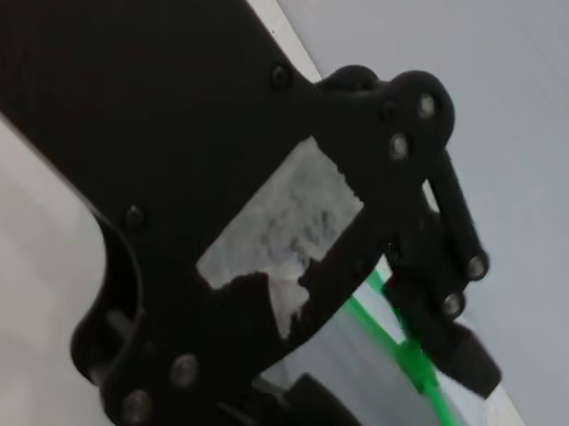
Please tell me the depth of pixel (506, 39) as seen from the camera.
0.434 metres
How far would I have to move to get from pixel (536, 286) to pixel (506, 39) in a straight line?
0.136 metres
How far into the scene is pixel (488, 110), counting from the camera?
0.443 metres
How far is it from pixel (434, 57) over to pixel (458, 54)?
0.017 metres
